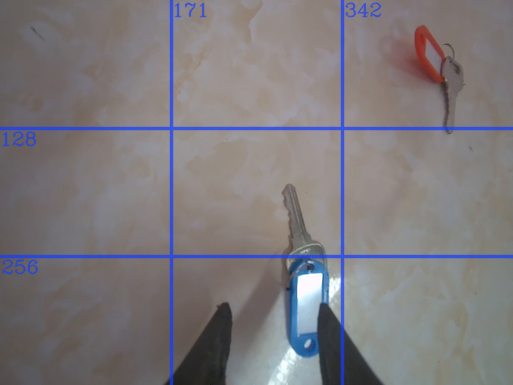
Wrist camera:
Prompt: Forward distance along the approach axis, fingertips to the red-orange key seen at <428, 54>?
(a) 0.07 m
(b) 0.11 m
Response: (b) 0.11 m

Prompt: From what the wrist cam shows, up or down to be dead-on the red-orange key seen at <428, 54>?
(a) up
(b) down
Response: (a) up

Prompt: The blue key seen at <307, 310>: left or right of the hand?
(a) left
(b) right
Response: (b) right

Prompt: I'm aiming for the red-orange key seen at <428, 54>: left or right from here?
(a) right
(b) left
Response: (a) right

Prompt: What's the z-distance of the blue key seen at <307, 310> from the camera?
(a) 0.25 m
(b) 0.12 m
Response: (b) 0.12 m

